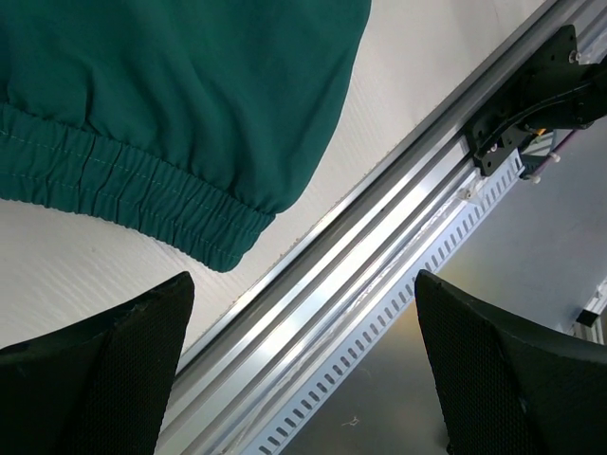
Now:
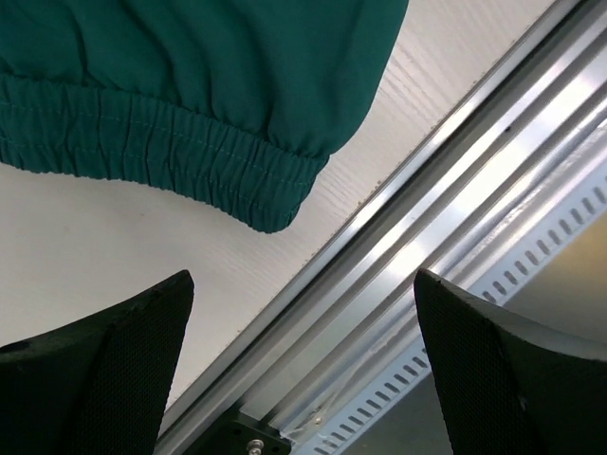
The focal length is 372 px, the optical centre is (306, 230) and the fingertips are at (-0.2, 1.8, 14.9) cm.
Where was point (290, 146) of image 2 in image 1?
[253, 203]
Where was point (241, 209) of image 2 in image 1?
[200, 250]
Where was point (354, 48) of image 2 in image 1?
[304, 141]
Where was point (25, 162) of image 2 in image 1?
[1, 188]
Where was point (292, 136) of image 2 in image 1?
[256, 196]
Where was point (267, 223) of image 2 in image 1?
[224, 263]
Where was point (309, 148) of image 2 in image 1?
[266, 206]
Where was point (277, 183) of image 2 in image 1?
[237, 231]
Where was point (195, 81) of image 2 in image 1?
[184, 143]
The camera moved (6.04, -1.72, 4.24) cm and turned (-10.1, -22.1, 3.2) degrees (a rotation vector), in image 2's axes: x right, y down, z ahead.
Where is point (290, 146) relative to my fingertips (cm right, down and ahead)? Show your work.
Match in image 1: (253, 203)
Lens distortion: small
Corrected for the turn = (253, 203) rotated by (10.1, 22.1, -3.2) degrees = (396, 133)
Parallax in x = 396 − 290 = 106 px
Pixels from centre = 396 − 306 = 90 px
Depth = (focal length × move right − pixels from centre × move ahead) / parallax = (372 × 6.04 − 90 × 4.24) / 106 = (2246.88 − 381.6) / 106 = 1865.28 / 106 = 17.6 cm
Right of the camera = (x − centre x) × depth / focal length = (290 − 306) × 17.6 / 372 = -0.8 cm
Down from the camera = (y − centre y) × depth / focal length = (146 − 230) × 17.6 / 372 = -4.0 cm
From the fingertips = (right, down, depth) − fingertips = (-0.8, -4.0, 17.6) − (-0.2, 1.8, 14.9) = (-0.6, -5.8, 2.7) cm
Between the fingers? no
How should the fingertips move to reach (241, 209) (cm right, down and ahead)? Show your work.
Match in image 1: (200, 250)
Lens distortion: small
Corrected for the turn = (200, 250) rotated by (10.1, 22.1, -3.2) degrees = (346, 186)
Parallax in x = 346 − 241 = 105 px
Pixels from centre = 346 − 306 = 40 px
Depth = (focal length × move right − pixels from centre × move ahead) / parallax = (372 × 6.04 − 40 × 4.24) / 105 = (2246.88 − 169.6) / 105 = 2077.28 / 105 = 19.8 cm
Right of the camera = (x − centre x) × depth / focal length = (241 − 306) × 19.8 / 372 = -3.5 cm
Down from the camera = (y − centre y) × depth / focal length = (209 − 230) × 19.8 / 372 = -1.1 cm
From the fingertips = (right, down, depth) − fingertips = (-3.5, -1.1, 19.8) − (-0.2, 1.8, 14.9) = (-3.3, -2.9, 4.9) cm
Between the fingers? no
